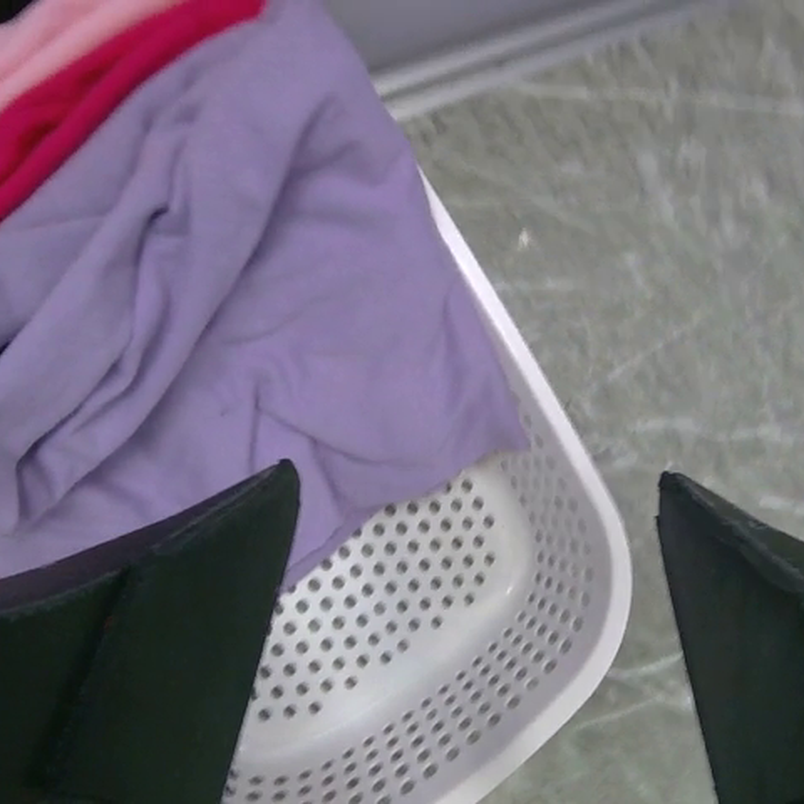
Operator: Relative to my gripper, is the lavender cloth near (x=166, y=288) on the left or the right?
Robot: left
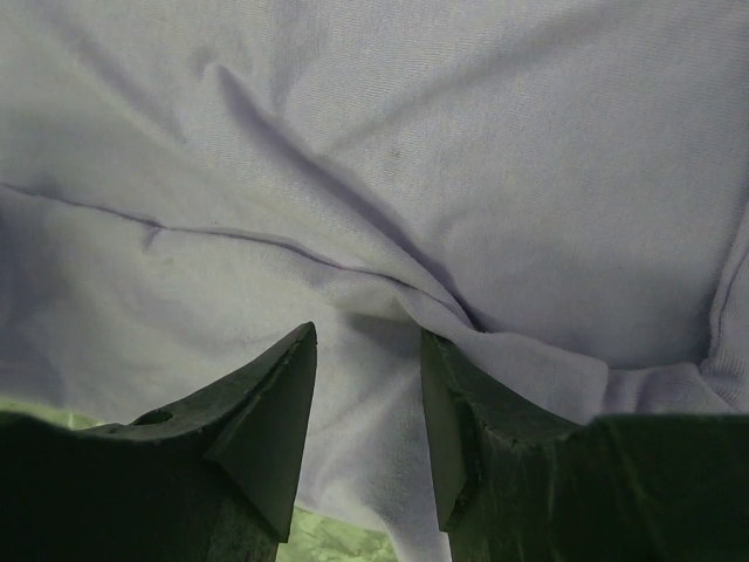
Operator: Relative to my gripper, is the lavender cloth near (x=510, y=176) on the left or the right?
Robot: right
